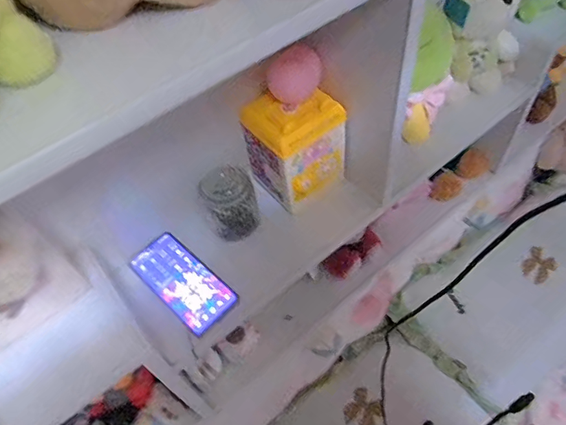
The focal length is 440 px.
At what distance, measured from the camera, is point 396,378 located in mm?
1338

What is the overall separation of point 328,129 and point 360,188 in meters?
0.144

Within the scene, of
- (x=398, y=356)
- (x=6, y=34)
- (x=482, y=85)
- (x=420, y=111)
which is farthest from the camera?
(x=398, y=356)

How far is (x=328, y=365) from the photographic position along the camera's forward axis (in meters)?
1.223

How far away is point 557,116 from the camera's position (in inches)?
59.62

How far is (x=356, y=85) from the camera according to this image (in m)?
0.622

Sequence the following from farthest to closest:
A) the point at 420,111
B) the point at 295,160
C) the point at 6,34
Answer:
the point at 420,111
the point at 295,160
the point at 6,34

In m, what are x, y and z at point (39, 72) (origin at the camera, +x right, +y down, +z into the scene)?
(-0.175, -0.101, 0.317)

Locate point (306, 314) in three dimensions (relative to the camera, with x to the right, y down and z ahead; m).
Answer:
(0.063, 0.277, 1.203)

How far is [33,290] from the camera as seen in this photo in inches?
19.91

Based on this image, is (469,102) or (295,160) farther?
(469,102)

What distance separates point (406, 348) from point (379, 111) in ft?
3.053

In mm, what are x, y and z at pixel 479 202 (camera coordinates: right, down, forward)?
(625, -32, 1405)

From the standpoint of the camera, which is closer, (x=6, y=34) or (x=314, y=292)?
(x=6, y=34)

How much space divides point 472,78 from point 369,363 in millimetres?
820

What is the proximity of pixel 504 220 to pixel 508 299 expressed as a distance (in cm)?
28.7

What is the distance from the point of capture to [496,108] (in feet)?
3.049

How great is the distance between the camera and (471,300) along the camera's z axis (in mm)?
1447

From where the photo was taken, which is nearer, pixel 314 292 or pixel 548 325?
pixel 314 292

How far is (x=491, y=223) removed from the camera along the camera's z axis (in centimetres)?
143.0

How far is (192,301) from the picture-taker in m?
0.616

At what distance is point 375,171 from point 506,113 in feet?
1.371

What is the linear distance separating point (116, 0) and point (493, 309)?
1.494 m
